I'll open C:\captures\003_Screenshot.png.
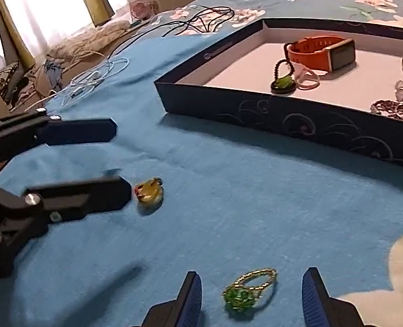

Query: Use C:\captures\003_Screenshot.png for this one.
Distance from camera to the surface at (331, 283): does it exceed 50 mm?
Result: yep
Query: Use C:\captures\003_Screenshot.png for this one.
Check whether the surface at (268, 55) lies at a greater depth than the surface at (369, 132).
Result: yep
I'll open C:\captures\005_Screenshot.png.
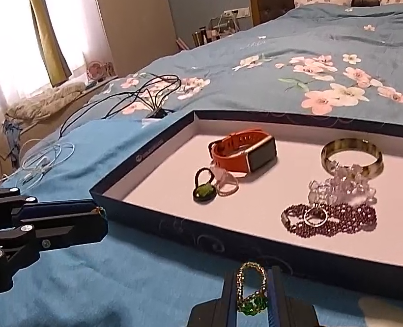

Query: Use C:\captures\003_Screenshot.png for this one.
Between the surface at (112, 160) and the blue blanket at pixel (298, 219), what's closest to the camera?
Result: blue blanket at pixel (298, 219)
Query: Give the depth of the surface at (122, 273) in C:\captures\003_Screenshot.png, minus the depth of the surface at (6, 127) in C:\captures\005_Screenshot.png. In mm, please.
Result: -1693
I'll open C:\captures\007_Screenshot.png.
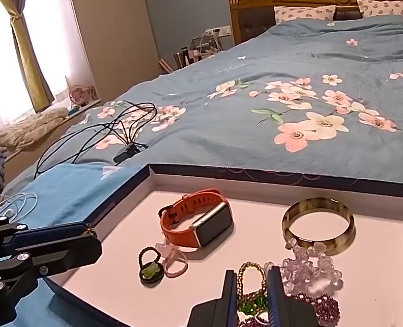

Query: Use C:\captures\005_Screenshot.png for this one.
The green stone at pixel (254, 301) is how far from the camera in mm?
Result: 115
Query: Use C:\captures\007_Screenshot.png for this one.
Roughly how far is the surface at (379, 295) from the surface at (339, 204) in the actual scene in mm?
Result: 97
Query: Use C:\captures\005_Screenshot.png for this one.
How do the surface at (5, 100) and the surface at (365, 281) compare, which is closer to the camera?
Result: surface at (365, 281)
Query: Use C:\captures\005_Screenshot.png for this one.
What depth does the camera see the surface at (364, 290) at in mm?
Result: 150
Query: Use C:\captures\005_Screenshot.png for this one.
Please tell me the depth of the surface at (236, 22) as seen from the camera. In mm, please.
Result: 2477
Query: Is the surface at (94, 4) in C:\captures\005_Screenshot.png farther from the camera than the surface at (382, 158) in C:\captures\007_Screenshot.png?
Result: yep
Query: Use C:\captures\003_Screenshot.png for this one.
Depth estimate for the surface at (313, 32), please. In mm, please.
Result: 314
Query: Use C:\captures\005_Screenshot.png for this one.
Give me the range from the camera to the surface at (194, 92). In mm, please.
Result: 959
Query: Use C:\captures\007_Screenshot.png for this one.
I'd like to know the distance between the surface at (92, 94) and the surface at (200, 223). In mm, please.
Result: 2560
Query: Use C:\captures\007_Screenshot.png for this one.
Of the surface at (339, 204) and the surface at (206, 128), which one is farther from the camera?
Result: surface at (206, 128)
